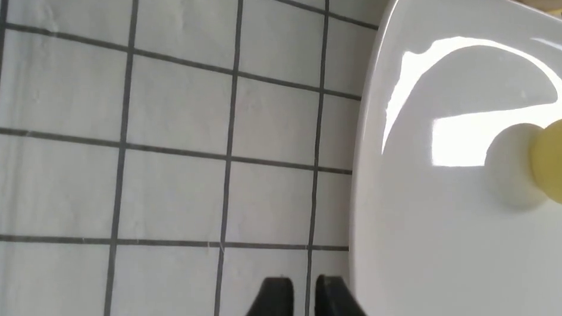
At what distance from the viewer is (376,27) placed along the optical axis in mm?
290

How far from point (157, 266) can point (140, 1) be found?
4.39 inches

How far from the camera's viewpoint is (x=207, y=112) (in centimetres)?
24.0

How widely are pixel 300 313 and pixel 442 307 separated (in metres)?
0.09

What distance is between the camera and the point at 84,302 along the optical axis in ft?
0.69

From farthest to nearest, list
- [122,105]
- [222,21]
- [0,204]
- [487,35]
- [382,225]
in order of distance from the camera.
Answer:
[487,35] → [382,225] → [222,21] → [122,105] → [0,204]

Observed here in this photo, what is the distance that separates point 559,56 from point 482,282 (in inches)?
6.06

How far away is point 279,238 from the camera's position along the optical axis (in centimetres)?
25.5

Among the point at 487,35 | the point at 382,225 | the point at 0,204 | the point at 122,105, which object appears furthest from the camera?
the point at 487,35

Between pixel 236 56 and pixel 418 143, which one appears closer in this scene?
pixel 236 56

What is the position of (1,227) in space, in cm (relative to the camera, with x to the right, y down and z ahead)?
(-10.3, 2.6, 19.9)

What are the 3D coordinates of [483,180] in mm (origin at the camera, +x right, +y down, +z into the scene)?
(120, 13, 319)

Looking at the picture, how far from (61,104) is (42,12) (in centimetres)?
3.6

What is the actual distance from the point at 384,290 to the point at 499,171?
0.11 m

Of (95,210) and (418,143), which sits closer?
(95,210)

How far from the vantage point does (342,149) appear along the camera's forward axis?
27.6cm

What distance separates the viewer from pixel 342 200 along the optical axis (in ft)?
0.90

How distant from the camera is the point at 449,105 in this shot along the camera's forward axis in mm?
306

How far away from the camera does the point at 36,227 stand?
20.4 centimetres

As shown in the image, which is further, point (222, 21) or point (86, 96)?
point (222, 21)

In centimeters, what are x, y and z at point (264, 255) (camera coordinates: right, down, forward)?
(-0.8, 4.6, 25.1)

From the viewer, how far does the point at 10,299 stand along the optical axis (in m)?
0.20

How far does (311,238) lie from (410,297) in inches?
2.71
